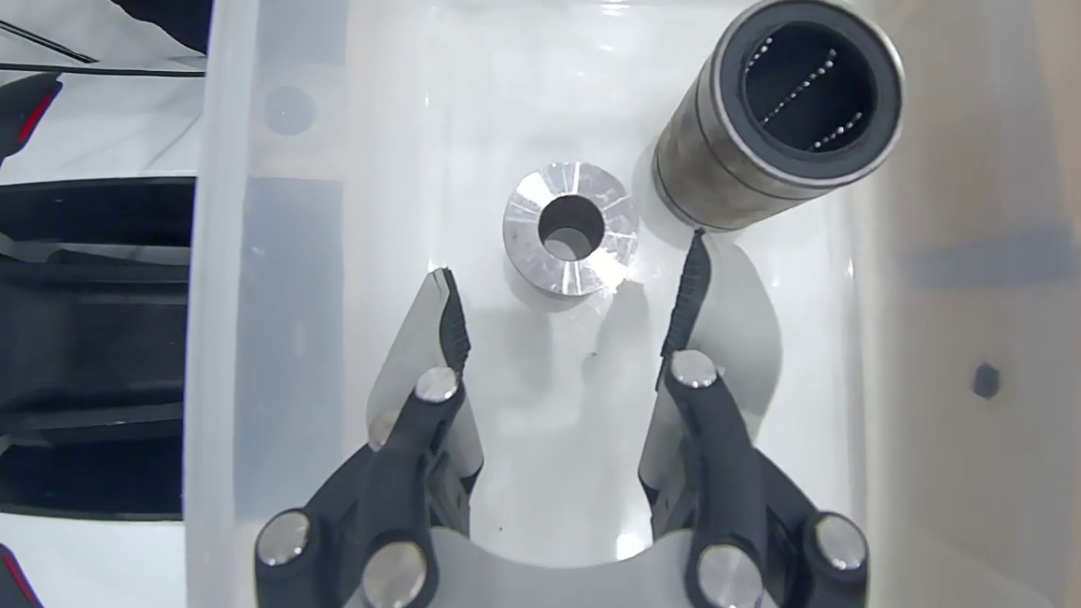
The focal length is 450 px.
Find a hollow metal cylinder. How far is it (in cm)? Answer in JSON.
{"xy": [790, 112], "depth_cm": 13.5}
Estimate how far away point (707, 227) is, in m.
0.17
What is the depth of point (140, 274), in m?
0.45
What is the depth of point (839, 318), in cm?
17.4
